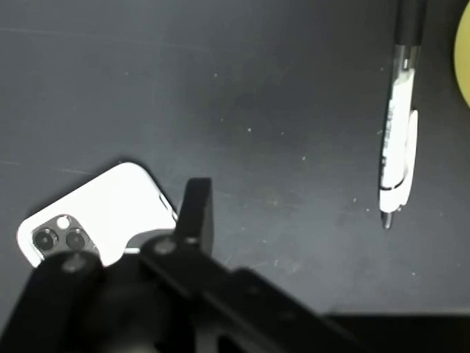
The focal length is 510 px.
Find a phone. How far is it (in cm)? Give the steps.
Pixel: (110, 215)
Edge pixels: (32, 263), (159, 188)
Size in the image = √((159 − 32)² + (263 − 188)²) = 147 px
Actual size ≈ 7.5 cm
Distance from the camera = focal length × actual size ÷ size in the image = 510 × 7.5 ÷ 147 = 26.0 cm
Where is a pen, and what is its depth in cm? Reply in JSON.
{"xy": [400, 124], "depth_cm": 23.1}
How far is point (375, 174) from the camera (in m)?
0.243
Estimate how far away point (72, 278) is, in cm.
10.2
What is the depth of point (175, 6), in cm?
22.8
